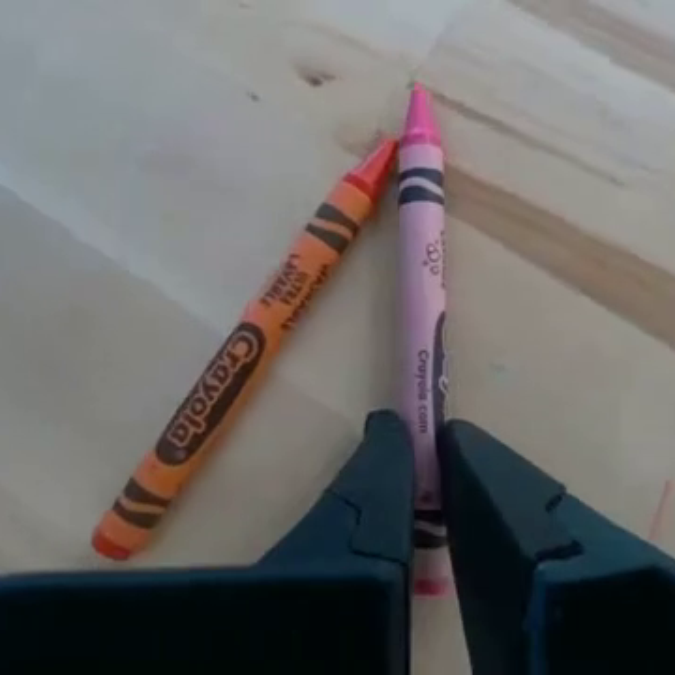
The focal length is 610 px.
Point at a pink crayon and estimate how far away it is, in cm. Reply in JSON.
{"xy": [420, 265], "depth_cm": 10.6}
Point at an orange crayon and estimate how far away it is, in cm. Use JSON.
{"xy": [240, 366], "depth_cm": 10.7}
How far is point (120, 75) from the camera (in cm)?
12.1
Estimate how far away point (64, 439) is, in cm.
11.3
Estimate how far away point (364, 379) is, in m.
0.111
